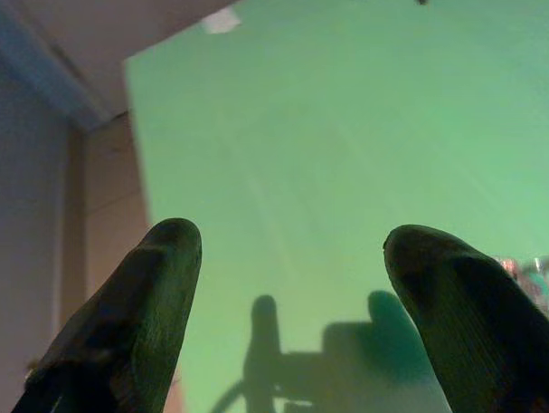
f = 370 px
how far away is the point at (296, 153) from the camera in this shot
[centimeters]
The depth is 28.4 cm.
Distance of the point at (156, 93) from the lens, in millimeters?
385 mm from the camera.
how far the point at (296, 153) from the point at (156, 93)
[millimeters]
~191 mm
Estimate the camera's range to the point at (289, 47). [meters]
The depth is 0.358 m.
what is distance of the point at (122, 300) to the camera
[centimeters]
The point at (122, 300) sits about 6.4 cm away.
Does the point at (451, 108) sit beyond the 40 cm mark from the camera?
No
